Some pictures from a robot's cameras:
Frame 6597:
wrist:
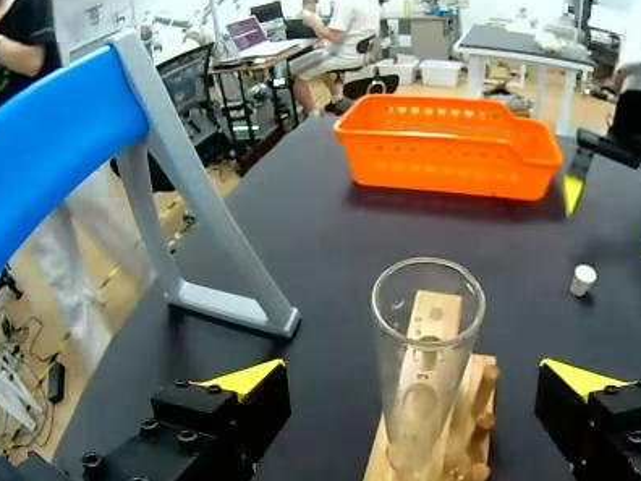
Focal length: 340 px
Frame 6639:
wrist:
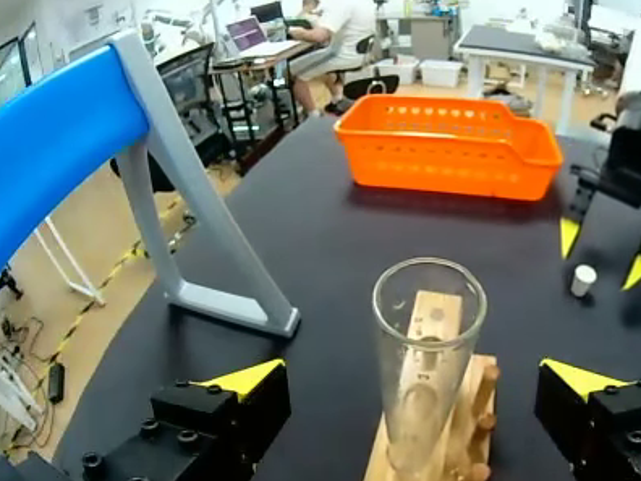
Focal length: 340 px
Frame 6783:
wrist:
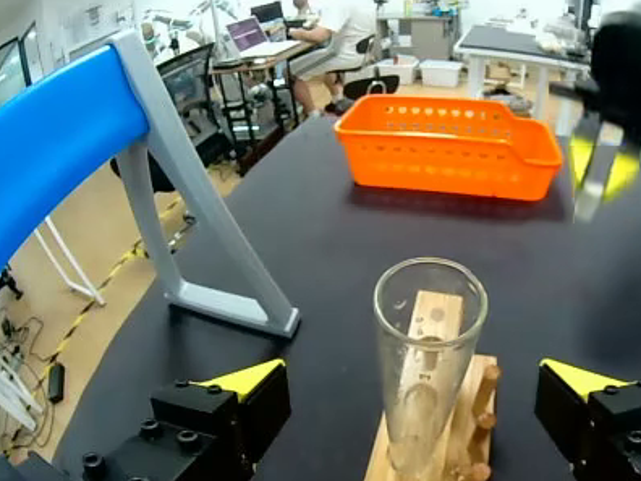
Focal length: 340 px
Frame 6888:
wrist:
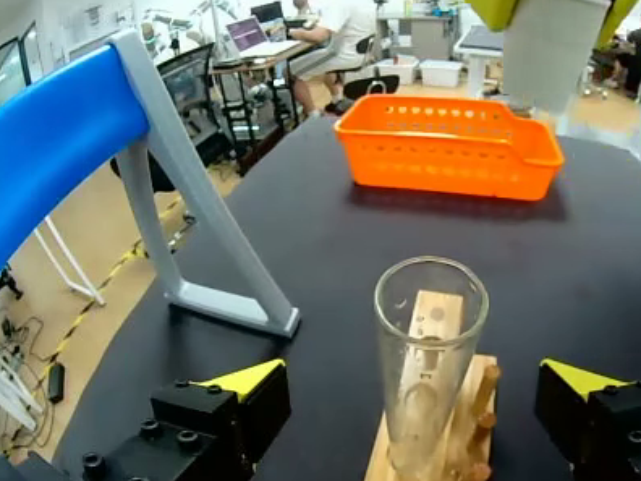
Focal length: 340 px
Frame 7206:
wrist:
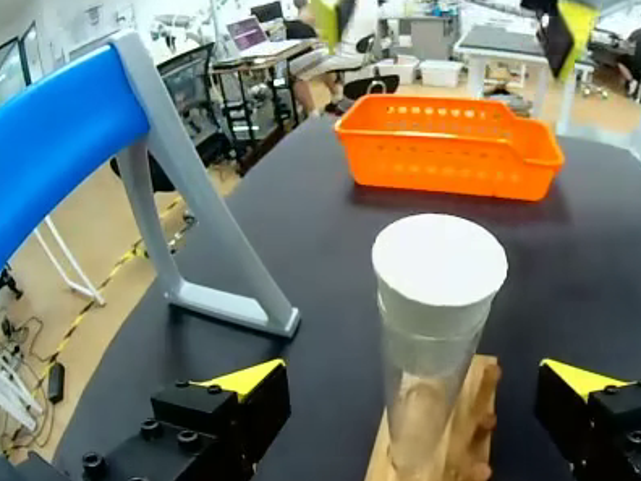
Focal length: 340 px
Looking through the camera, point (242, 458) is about 7.6 centimetres away.
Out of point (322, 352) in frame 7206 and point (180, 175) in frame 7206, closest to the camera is point (180, 175) in frame 7206.
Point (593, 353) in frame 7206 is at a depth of 21.6 centimetres.
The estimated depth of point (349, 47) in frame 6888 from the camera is 218.1 centimetres.
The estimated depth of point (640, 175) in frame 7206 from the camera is 38.8 centimetres.
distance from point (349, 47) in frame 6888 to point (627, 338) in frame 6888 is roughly 245.8 centimetres
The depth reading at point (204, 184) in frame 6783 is 23.0 centimetres.
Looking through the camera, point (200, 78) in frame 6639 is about 136.2 centimetres away.
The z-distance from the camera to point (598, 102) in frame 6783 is 20.2 centimetres.
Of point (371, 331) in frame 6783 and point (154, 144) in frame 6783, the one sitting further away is point (371, 331) in frame 6783.
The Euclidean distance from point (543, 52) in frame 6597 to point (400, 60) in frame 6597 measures 225.1 centimetres.
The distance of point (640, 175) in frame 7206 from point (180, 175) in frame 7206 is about 65.5 centimetres.
